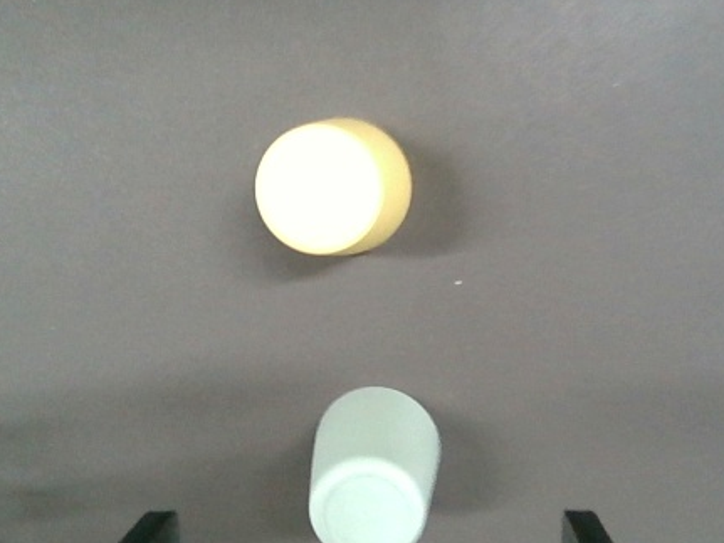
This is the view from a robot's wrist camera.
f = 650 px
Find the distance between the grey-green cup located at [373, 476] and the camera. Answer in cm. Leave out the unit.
30.1
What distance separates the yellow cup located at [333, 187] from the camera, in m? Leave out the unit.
0.286
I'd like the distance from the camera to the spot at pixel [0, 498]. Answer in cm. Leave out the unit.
41.1
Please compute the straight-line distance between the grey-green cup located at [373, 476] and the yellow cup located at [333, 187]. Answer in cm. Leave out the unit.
13.4
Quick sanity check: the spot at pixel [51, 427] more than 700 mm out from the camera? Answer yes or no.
no
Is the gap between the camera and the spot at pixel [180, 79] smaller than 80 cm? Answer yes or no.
yes
